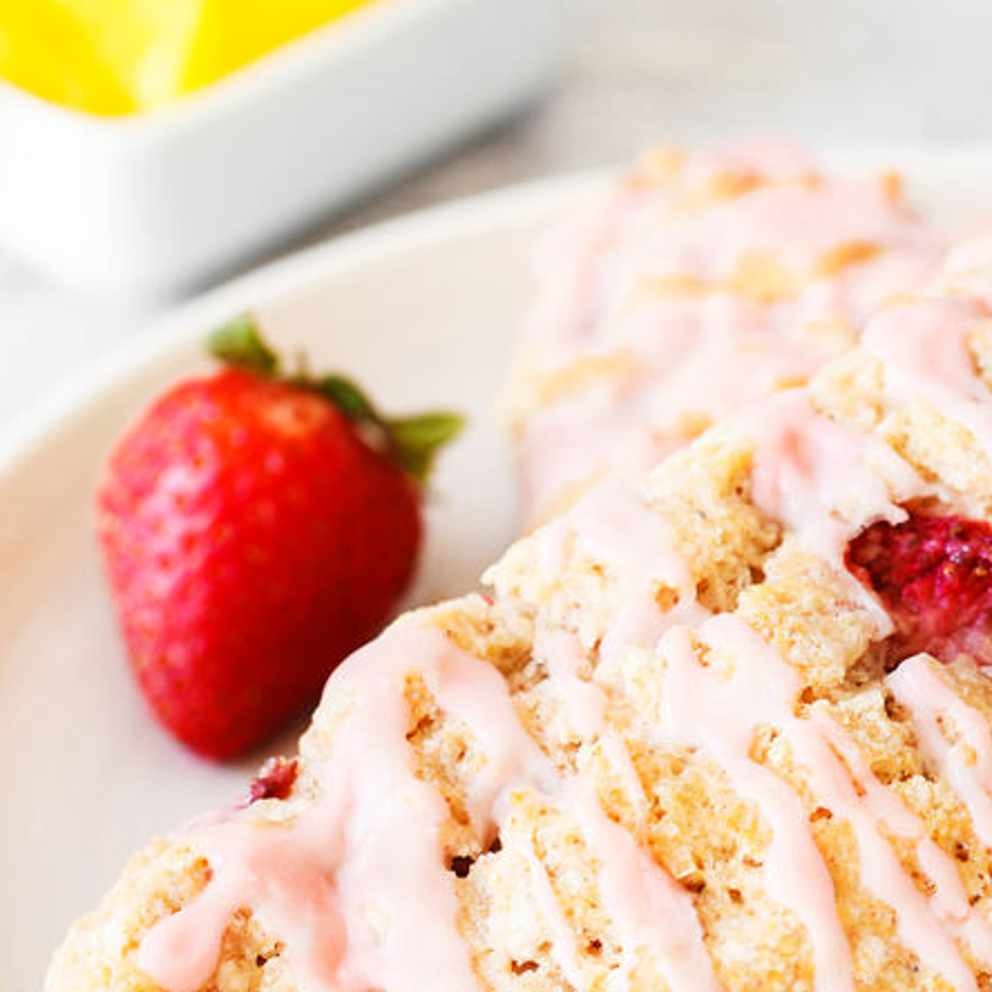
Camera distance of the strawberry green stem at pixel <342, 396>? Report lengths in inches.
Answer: 13
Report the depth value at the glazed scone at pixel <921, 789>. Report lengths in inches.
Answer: 10
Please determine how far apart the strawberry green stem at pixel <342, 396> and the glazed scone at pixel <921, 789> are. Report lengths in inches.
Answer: 4
